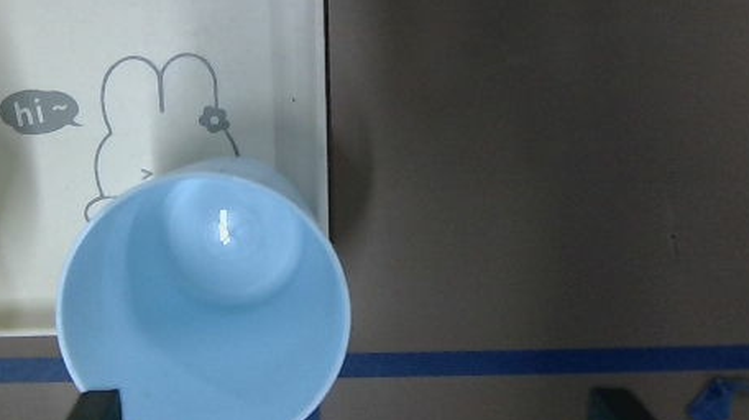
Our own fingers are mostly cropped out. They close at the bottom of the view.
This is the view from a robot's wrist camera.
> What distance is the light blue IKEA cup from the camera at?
Judging by eye, the light blue IKEA cup is 24.5 centimeters from the camera.
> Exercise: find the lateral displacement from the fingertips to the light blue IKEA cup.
The lateral offset of the light blue IKEA cup from the gripper fingertips is 4.4 centimeters left.
